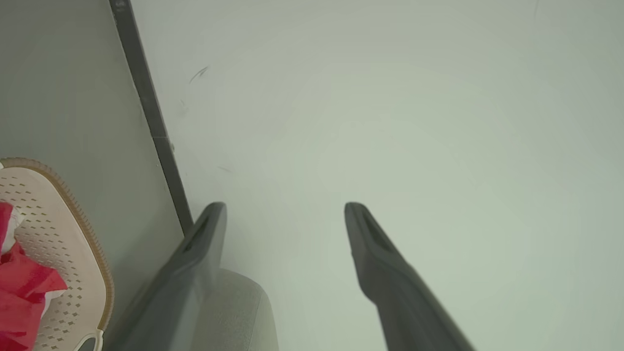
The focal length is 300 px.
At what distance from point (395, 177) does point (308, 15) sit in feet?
1.466

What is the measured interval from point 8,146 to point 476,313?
4.310ft

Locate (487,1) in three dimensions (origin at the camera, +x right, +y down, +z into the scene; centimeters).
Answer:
(34.2, -33.9, 58.8)

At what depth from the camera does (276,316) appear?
1181mm

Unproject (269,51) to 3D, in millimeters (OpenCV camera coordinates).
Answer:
(-94, -280, 666)

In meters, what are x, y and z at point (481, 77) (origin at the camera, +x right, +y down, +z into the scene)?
(0.367, -0.212, 0.664)

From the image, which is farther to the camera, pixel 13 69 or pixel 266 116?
pixel 266 116

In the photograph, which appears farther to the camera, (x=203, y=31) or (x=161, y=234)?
(x=161, y=234)

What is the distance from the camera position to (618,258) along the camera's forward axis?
2.866ft

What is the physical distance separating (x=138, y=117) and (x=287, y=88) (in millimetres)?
391

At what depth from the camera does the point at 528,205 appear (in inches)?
32.23

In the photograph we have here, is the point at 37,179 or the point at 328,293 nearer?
the point at 37,179

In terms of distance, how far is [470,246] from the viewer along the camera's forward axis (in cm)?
90.5

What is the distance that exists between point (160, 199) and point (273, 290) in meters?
0.525

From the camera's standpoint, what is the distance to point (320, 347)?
1261 mm

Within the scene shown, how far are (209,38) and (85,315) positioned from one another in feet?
1.918

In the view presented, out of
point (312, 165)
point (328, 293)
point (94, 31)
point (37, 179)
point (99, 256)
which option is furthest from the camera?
point (328, 293)

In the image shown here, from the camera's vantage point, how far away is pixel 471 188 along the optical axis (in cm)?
80.6

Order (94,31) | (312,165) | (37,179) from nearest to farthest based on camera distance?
1. (37,179)
2. (94,31)
3. (312,165)

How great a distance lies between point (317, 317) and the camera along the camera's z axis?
1.159 meters

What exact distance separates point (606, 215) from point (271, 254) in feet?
3.082

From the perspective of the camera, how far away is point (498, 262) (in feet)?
3.039

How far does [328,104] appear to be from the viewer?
0.721m
